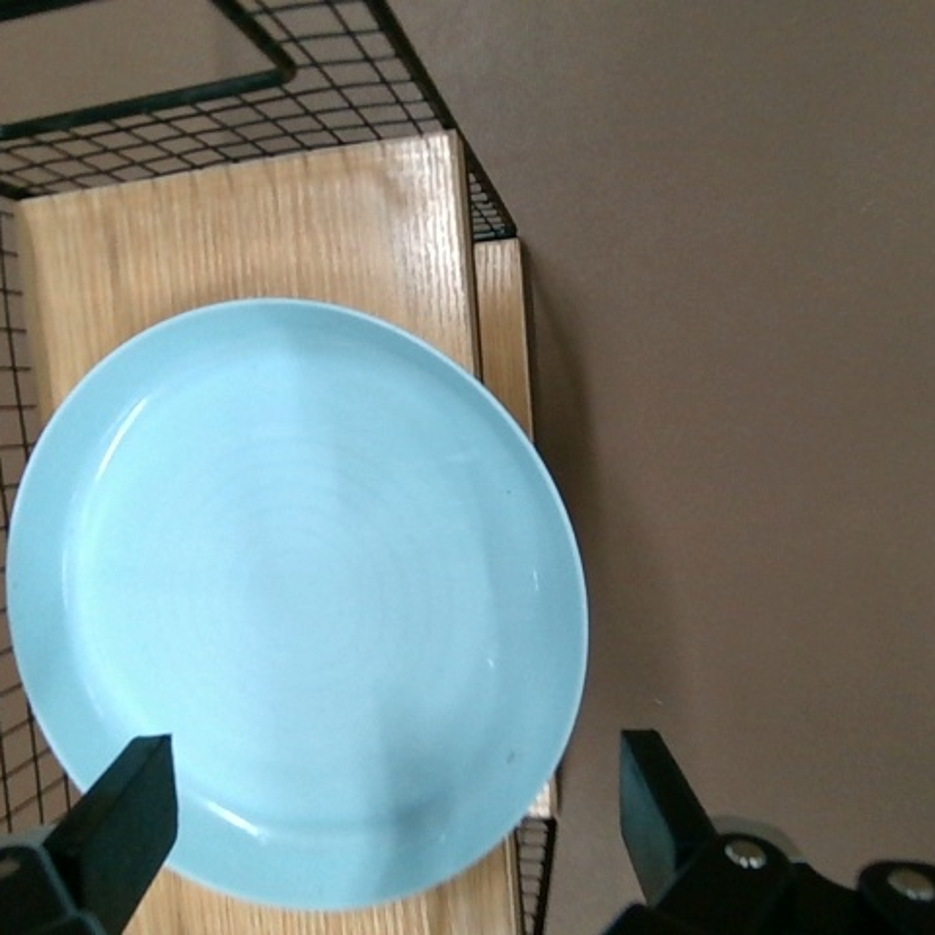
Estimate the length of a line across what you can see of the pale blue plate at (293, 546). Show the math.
Actual size ≈ 17.0 cm
Opposite edges: (68, 400), (528, 802)
Apparent size = √((528 - 68)² + (802 - 400)²) = 611 px
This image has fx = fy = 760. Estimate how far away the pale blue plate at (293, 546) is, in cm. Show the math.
Distance = focal length · actual size / apparent size = 760 · 17.0 / 611 = 21.1 cm
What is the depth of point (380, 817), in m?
0.23
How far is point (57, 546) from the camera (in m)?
0.23
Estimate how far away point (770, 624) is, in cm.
36.2
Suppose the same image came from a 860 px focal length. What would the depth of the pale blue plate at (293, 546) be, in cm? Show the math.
Distance = focal length · actual size / apparent size = 860 · 17.0 / 611 = 23.9 cm
